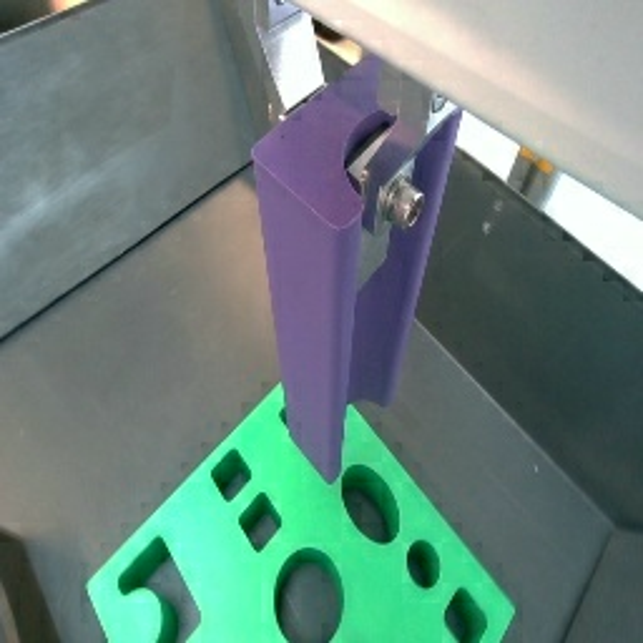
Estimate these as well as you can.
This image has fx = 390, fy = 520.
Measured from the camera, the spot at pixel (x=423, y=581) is 33.2 centimeters away.
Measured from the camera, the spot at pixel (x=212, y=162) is 54.7 centimeters away.
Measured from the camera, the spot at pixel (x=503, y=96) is 6.8 centimeters away.
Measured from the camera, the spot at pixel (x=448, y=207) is 39.2 centimeters away.
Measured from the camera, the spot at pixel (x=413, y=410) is 41.6 centimeters away.
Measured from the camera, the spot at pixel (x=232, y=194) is 54.8 centimeters away.
